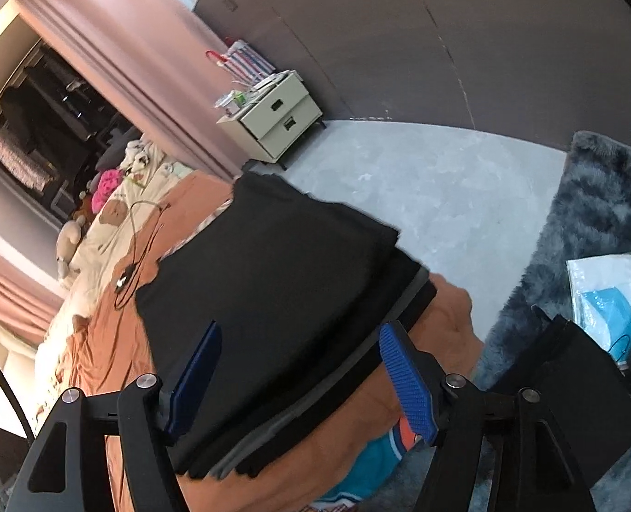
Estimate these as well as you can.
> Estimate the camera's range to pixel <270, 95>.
101.3 cm
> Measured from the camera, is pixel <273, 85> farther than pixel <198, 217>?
Yes
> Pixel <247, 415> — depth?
19.9 cm
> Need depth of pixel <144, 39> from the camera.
81.8 cm
